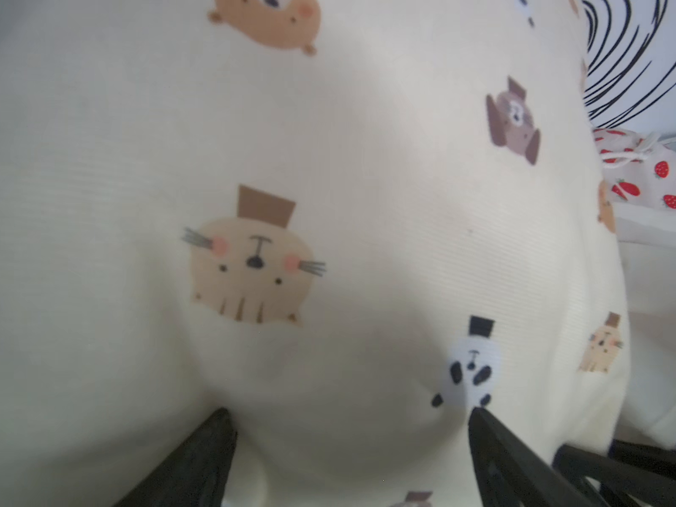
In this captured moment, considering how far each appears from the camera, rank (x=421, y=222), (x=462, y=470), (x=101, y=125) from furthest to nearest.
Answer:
(x=462, y=470), (x=421, y=222), (x=101, y=125)

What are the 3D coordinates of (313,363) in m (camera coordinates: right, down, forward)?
(-0.007, 0.031, 0.085)

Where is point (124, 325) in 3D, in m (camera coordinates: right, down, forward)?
(-0.052, 0.017, 0.071)

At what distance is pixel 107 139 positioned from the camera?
0.064 m

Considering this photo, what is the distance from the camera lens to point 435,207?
3.52 inches

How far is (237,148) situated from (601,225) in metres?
0.172

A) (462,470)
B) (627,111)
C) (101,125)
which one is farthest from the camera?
(627,111)

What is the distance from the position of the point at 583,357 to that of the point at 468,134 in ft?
0.399

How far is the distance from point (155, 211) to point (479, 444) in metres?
0.109

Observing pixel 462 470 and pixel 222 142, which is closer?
pixel 222 142

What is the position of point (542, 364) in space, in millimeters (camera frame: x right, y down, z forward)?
(89, 45, 118)

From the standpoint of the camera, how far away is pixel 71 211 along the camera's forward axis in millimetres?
63

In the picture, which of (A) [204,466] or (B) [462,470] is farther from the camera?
(B) [462,470]

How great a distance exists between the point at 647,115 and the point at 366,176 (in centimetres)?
52.4

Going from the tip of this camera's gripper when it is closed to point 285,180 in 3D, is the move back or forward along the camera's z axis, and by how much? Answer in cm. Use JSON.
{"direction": "back", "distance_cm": 1.9}

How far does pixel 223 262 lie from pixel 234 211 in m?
0.013

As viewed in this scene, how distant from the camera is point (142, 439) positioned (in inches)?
3.14

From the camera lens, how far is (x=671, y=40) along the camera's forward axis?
310 millimetres

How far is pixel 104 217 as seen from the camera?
65 millimetres

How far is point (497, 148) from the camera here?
10.0 centimetres

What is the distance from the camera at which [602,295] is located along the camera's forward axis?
0.136m

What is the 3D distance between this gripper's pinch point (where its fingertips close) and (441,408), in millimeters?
34

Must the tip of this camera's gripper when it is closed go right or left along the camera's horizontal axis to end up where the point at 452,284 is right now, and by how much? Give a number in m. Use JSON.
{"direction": "right", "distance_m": 0.034}

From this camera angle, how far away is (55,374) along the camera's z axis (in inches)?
2.65

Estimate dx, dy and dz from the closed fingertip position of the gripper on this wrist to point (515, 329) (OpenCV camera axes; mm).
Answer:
(65, -24, 12)

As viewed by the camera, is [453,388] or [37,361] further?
[453,388]

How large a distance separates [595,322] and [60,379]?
203 mm
